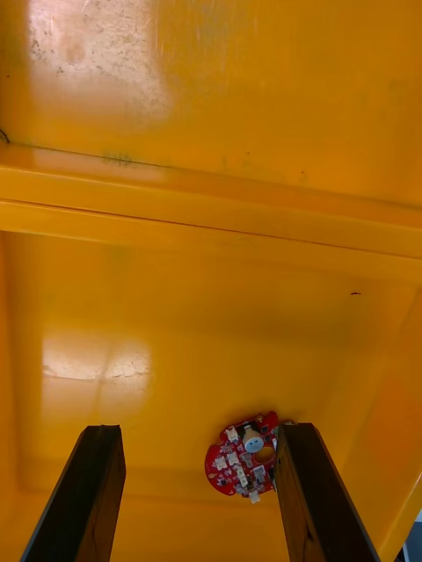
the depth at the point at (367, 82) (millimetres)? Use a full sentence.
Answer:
Seen from the camera, the point at (367, 82) lies at a depth of 205 millimetres.
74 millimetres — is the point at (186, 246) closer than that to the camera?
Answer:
no
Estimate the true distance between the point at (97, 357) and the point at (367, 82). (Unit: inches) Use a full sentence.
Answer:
The point at (97, 357) and the point at (367, 82) sit about 10.4 inches from each other.
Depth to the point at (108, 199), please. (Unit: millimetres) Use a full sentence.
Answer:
The distance from the camera to the point at (108, 199) is 163 millimetres.
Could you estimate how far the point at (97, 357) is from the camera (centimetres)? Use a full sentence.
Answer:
The point at (97, 357) sits 26.9 centimetres from the camera.
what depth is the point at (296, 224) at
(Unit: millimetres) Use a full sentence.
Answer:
The camera sees the point at (296, 224) at a depth of 169 millimetres.
